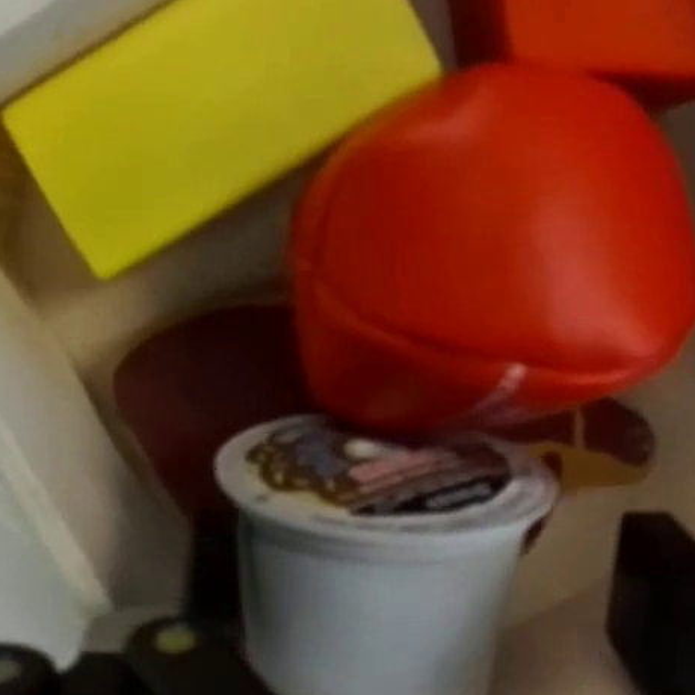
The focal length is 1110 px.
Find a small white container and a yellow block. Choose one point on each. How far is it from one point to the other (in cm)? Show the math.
Small white container: at (386, 526), depth ~ 14.1 cm
Yellow block: at (210, 100), depth ~ 16.1 cm
Offset in the image plane ~ 6.5 cm
Depth offset = 16.1 - 14.1 = 2.0 cm
Total distance = sqrt(offset in the image plane**2 + depth offset**2) = sqrt(6.5**2 + 2.0**2) = 6.8 cm
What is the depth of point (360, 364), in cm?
15.4
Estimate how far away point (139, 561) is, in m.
0.170
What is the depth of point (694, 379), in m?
0.196
